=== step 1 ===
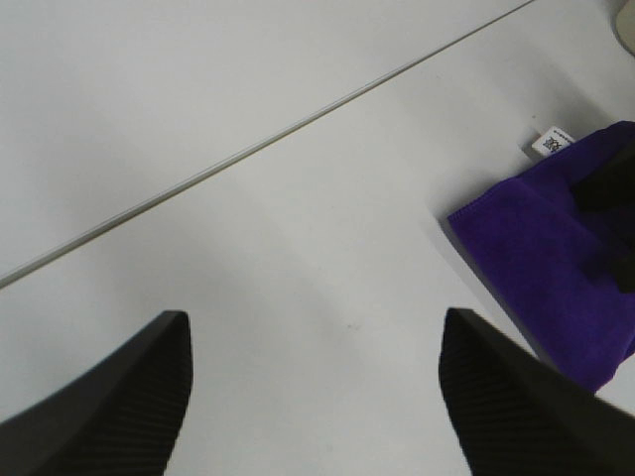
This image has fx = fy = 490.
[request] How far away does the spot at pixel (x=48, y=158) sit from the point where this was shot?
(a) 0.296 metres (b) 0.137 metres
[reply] a
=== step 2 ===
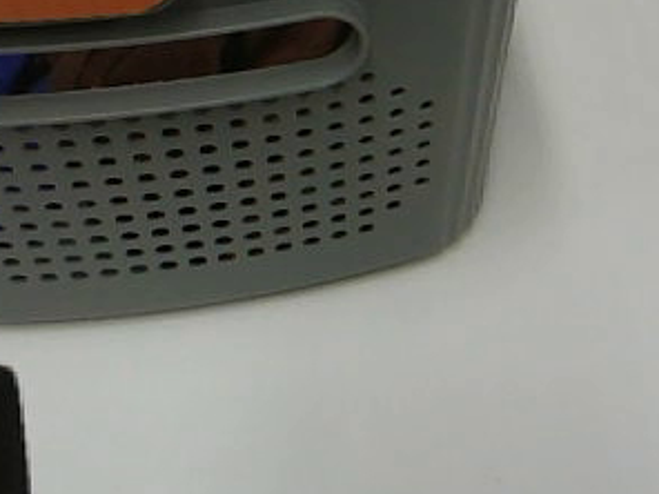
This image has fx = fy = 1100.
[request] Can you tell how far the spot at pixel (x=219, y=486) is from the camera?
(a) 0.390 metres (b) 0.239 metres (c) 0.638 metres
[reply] a
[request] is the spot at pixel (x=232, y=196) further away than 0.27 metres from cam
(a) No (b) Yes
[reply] b
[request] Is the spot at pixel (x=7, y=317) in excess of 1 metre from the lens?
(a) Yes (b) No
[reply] b
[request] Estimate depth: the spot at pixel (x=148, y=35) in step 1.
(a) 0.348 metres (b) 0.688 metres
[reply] a
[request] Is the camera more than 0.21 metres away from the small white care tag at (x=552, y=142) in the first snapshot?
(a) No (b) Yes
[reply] b
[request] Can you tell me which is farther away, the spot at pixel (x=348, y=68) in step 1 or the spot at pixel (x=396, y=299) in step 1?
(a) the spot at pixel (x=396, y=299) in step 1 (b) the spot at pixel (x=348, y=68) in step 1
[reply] b
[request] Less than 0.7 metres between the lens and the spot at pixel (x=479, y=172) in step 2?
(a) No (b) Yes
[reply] b
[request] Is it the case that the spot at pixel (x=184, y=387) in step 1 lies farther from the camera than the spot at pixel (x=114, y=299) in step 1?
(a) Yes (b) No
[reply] b
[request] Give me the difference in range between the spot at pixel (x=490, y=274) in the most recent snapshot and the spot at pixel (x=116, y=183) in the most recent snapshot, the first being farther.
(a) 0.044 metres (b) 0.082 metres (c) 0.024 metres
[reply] b
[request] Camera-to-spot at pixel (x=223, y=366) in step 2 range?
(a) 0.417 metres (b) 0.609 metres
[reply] a
